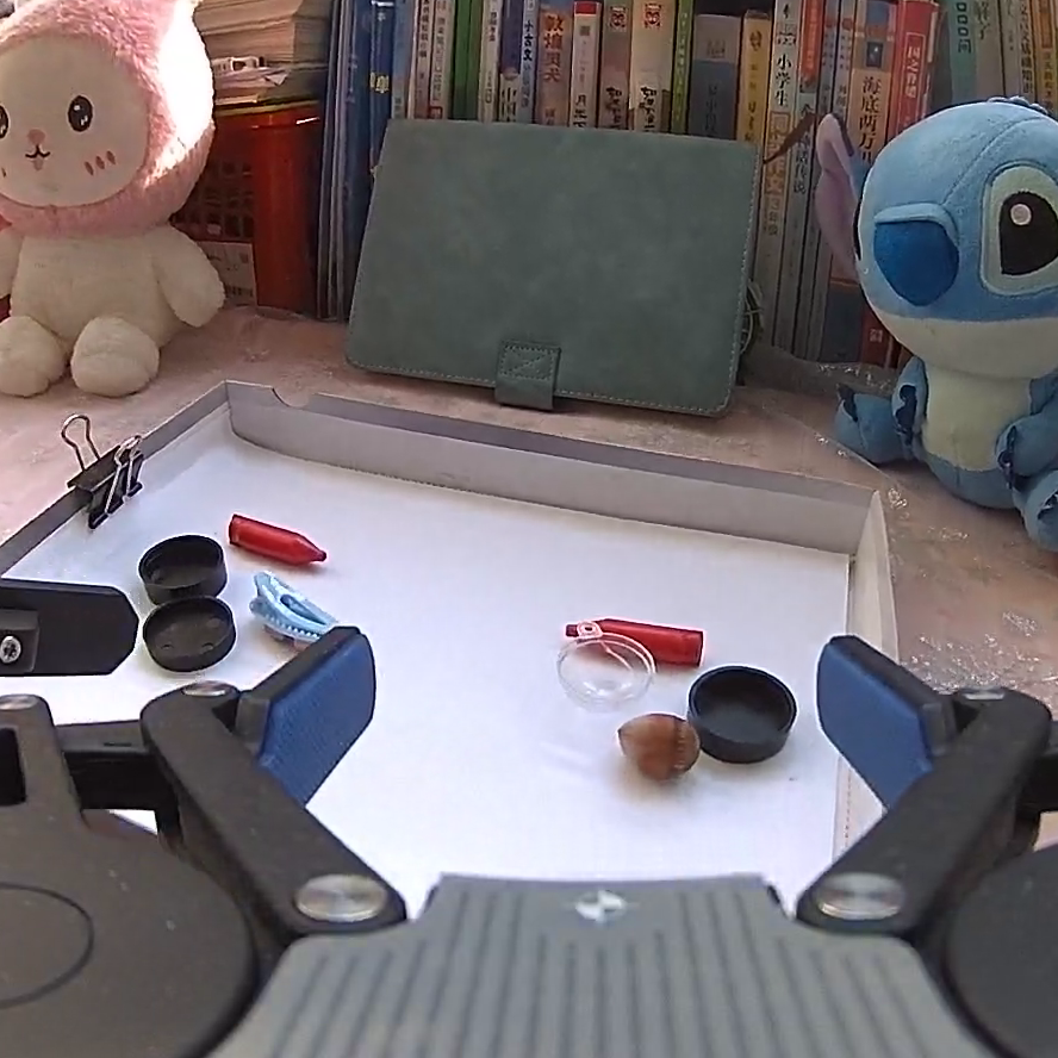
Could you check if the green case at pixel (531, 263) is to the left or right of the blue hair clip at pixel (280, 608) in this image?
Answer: Right.
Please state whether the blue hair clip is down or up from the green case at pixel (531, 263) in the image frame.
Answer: Down.
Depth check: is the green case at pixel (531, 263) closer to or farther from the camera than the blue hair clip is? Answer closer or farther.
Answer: Farther.
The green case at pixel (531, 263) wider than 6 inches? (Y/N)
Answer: Y.
